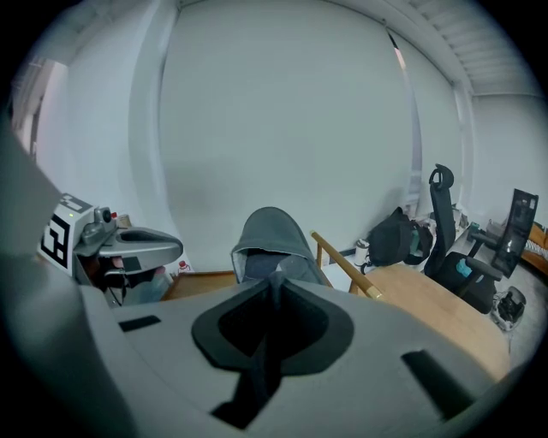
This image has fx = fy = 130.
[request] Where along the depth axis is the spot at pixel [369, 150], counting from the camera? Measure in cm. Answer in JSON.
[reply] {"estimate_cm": 63.7}
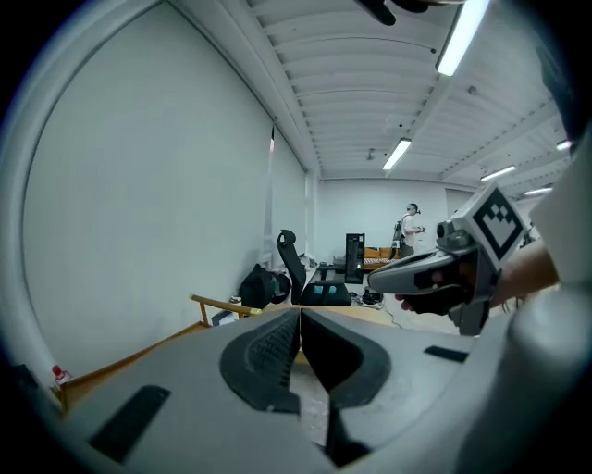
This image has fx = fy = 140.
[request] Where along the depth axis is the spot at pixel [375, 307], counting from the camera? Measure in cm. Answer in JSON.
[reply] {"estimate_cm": 165.4}
